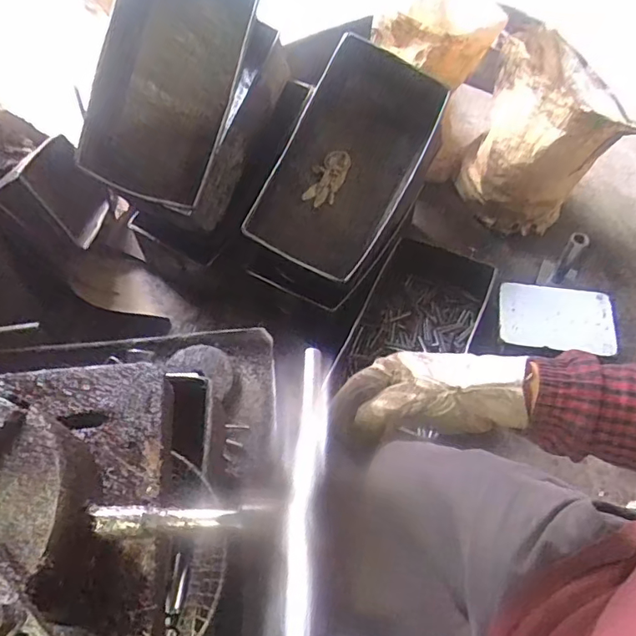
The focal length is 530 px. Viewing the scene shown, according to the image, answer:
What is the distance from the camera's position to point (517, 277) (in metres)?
1.557

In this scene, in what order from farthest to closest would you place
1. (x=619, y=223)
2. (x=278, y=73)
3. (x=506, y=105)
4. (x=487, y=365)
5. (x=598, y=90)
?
(x=619, y=223) > (x=278, y=73) > (x=506, y=105) > (x=598, y=90) > (x=487, y=365)

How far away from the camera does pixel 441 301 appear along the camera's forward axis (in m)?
1.628

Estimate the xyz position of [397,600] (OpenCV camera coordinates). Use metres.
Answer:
(0.191, 0.676, 1.239)

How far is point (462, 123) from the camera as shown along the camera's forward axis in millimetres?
2068

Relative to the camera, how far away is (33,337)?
107.2 centimetres

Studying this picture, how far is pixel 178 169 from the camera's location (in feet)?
5.269

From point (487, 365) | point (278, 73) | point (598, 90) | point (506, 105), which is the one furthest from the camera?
point (278, 73)

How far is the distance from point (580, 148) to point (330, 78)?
2.317 feet

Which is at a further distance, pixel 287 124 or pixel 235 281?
pixel 287 124

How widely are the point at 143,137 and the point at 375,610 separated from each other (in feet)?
4.647

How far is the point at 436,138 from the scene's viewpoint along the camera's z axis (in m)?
1.606

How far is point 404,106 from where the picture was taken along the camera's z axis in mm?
1502

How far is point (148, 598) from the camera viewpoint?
407 millimetres

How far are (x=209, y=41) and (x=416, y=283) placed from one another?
93.4 cm

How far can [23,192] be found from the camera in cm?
140.2

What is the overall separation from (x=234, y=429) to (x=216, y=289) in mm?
749

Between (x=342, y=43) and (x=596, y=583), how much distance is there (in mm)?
1275

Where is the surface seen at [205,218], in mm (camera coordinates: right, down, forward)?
(-324, -288, 1536)

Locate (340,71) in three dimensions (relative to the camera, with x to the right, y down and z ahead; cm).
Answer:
(5.9, -65.1, 140.6)

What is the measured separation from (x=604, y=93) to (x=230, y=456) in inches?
51.24

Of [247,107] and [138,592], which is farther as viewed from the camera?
[247,107]
